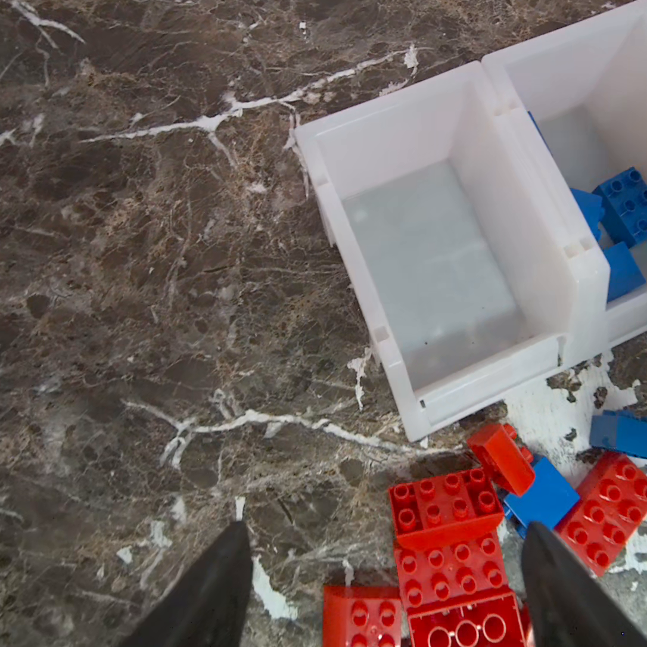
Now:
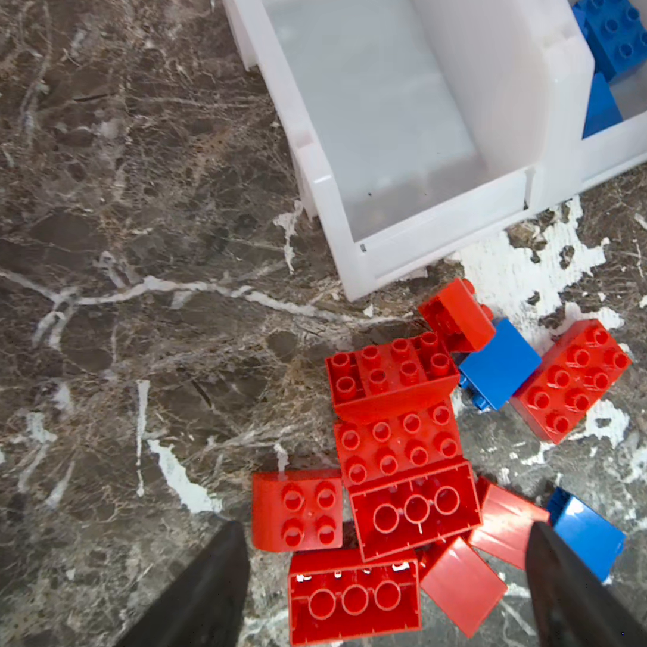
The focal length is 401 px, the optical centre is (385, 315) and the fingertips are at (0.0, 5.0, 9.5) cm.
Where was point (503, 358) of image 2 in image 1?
[542, 498]
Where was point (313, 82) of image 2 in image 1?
[381, 253]
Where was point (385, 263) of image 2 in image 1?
[439, 412]
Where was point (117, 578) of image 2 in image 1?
out of view
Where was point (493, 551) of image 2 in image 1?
out of view
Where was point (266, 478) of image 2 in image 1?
[336, 593]
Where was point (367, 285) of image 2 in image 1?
[425, 430]
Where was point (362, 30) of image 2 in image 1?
[421, 210]
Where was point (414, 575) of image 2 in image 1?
out of view
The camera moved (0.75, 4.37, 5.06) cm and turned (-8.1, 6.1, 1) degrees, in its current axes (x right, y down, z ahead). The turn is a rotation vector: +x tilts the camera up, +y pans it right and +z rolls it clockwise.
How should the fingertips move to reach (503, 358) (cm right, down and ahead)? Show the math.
Same point in image 1: (542, 498)
Lens distortion: small, but non-square pixels can throw off triangulation
Estimated depth ≈ 22.0 cm
Right of the camera ≈ 6.5 cm
Down from the camera ≈ 2.2 cm
From the fingertips = (right, down, depth) − fingertips = (6.5, 2.2, 22.0) − (0.0, 5.0, 9.5) = (6.5, -2.8, 12.5) cm
If I closed now, would that point be between the fingertips? no
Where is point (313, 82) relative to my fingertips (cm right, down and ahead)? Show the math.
Same point in image 1: (381, 253)
Lens distortion: small, but non-square pixels can throw off triangulation
Estimated depth ≈ 23.5 cm
Right of the camera ≈ -4.2 cm
Down from the camera ≈ -12.8 cm
From the fingertips = (right, down, depth) − fingertips = (-4.2, -12.8, 23.5) − (0.0, 5.0, 9.5) = (-4.2, -17.8, 14.0) cm
If I closed now, would that point be between the fingertips? no
